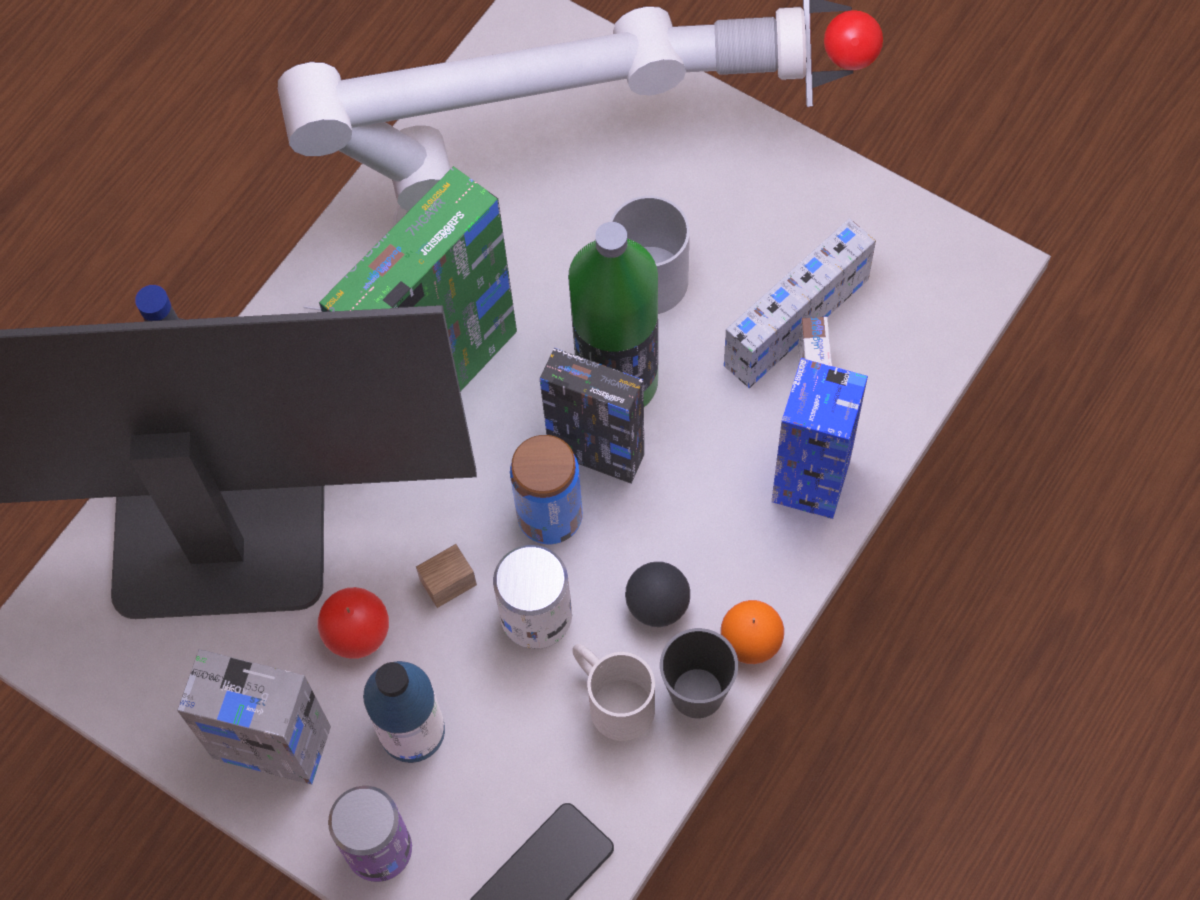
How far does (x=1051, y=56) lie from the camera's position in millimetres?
3136

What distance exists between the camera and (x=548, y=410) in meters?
2.094

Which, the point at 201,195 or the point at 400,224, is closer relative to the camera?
the point at 400,224

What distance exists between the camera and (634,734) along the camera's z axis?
2054 millimetres

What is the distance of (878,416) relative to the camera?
2.205 meters

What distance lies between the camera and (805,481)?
6.863 feet

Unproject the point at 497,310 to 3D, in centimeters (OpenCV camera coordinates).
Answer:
(-10.8, -14.7, 217.3)

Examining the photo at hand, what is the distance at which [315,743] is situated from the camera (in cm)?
203.1

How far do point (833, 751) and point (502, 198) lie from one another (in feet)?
2.891

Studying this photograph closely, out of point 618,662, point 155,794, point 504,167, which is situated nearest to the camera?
point 618,662

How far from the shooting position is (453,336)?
2.119m

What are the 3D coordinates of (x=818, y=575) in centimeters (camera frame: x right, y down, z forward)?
(22.6, 13.0, 213.3)

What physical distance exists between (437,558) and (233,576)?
217 mm

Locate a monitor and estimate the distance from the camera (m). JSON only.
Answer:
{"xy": [227, 434], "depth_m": 1.923}

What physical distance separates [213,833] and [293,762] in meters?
0.752

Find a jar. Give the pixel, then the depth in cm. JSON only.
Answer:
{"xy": [546, 489], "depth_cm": 203.1}

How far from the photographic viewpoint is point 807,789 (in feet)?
8.811

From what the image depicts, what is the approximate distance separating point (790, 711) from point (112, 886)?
909 millimetres
